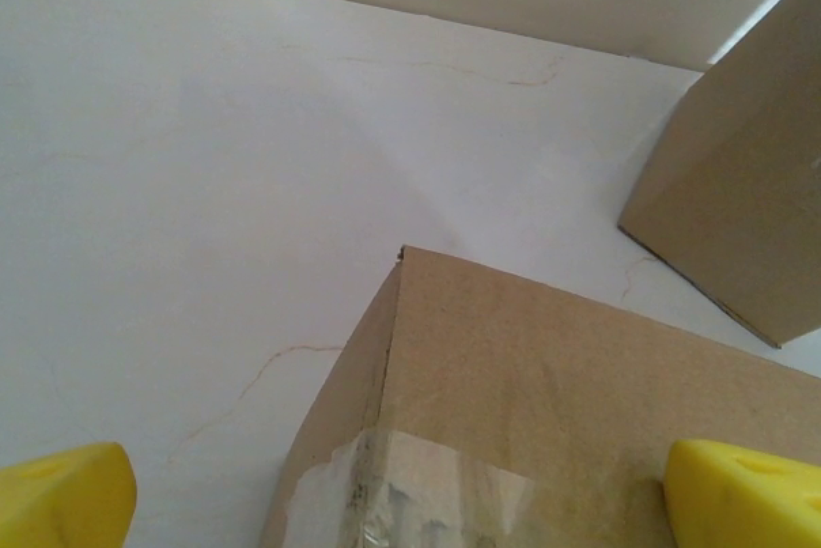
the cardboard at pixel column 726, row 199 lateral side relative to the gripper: right
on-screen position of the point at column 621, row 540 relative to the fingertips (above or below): below
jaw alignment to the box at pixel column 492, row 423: 1.7 cm to the right / 0.8 cm up
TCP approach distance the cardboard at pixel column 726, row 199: 22.9 cm
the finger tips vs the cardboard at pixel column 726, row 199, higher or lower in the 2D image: lower
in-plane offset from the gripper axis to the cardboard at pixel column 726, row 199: 19.5 cm to the right / 2.5 cm down
